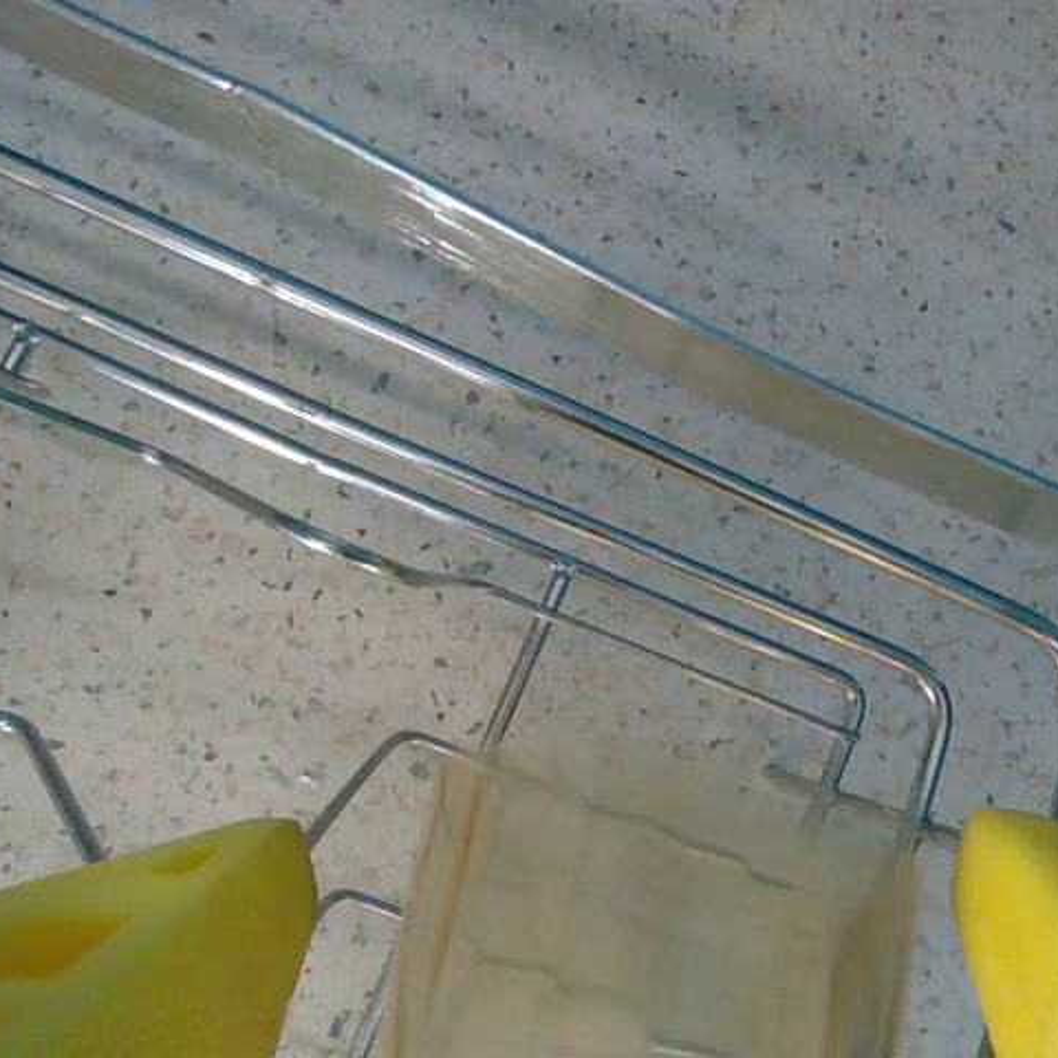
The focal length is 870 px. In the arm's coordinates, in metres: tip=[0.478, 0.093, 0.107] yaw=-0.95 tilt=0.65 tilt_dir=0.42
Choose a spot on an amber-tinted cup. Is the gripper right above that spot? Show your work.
Amber-tinted cup: at (655, 860)
Where the gripper would land: (563, 776)
Gap right in the image ≈ 0.019 m
Gap up in the image ≈ -0.018 m
Image right, in the arm's axes = (cos(yaw), sin(yaw)) = (cos(-0.95), sin(-0.95)) = (0.582, -0.813)
Image up, in the arm's axes = (-sin(yaw), cos(yaw)) = (0.813, 0.582)
Move = gap right × image right + gap up × image up = 0.019 × (0.582, -0.813) + (-0.018) × (0.813, 0.582) = (-0.004, -0.026) m
Goal = tip + move = (0.478, 0.093) + (-0.004, -0.026) = (0.474, 0.067) m
Distance to move = √((-0.004)² + (-0.026)²) = 0.026 m
Lined up (within 0.02 m)? 0.026 ≥ 0.02, so no
